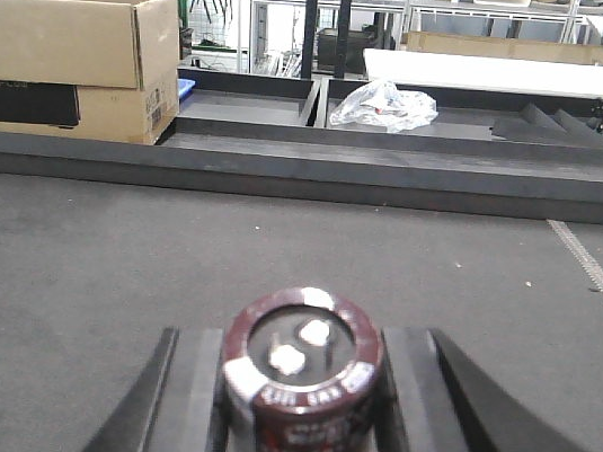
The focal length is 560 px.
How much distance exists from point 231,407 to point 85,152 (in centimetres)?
92.9

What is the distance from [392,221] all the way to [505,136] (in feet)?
2.216

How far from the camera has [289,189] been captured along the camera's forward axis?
3.093 ft

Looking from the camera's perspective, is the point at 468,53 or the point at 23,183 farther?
the point at 468,53

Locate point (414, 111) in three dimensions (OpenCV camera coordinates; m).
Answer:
(0.324, -0.332, 1.600)

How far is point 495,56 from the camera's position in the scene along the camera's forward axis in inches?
126.35

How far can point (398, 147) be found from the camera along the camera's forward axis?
3.846ft

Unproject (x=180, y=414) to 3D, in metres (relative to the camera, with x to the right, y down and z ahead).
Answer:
(-0.019, 0.030, 0.088)

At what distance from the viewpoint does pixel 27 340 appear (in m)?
0.607

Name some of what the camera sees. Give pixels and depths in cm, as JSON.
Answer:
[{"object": "dark table", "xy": [77, 269], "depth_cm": 72.9}, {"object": "crumpled plastic bag", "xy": [382, 105], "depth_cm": 159.8}, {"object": "cylindrical capacitor", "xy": [306, 410], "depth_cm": 9.2}]

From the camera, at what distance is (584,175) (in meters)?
1.115

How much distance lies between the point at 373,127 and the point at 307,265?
849 mm

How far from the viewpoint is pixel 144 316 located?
0.656 meters

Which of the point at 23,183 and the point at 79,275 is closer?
the point at 79,275

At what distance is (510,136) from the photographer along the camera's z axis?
4.665 ft

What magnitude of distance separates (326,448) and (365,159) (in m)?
1.041

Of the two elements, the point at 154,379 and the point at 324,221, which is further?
the point at 324,221

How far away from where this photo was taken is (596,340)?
0.666m
